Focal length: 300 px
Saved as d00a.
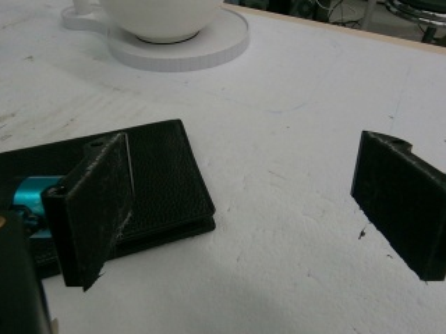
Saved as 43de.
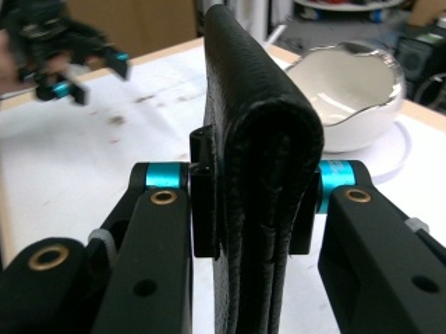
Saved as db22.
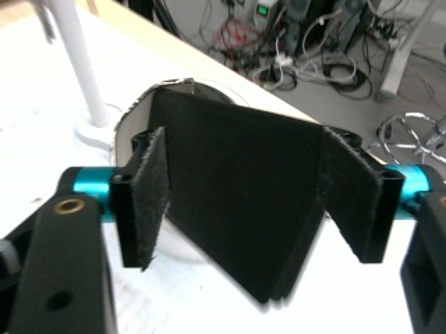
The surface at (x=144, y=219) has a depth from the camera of 84 millimetres.
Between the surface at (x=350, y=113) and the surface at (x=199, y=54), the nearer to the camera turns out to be the surface at (x=199, y=54).
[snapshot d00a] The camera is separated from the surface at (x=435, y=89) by 286 millimetres.
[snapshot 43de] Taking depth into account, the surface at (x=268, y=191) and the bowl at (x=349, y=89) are 336 millimetres apart.
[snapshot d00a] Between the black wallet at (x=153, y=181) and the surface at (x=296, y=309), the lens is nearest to the surface at (x=296, y=309).
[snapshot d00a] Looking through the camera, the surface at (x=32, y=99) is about 274 millimetres away.
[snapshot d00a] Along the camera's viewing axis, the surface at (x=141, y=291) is 153 millimetres out.
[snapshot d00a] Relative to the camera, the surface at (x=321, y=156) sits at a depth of 221 millimetres.
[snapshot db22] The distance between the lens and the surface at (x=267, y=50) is 1519 millimetres.
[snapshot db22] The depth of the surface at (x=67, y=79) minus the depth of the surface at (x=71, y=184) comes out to 324 millimetres.
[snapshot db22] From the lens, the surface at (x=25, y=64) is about 417 millimetres away.
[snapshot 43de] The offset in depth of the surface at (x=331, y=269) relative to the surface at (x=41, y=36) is -250 millimetres.
